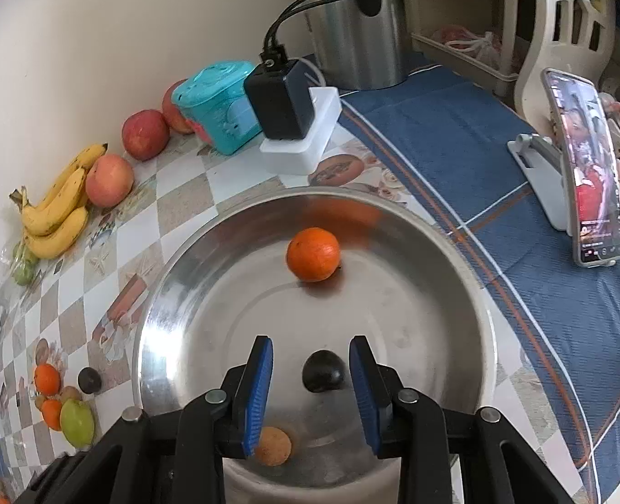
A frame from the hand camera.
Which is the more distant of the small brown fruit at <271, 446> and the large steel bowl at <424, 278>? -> large steel bowl
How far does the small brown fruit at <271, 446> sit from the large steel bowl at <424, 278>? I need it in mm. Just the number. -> 138
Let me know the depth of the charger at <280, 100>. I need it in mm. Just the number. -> 193
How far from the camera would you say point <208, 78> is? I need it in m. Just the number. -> 0.228
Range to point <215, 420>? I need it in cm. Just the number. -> 6.7
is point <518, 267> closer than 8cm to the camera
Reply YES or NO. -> NO
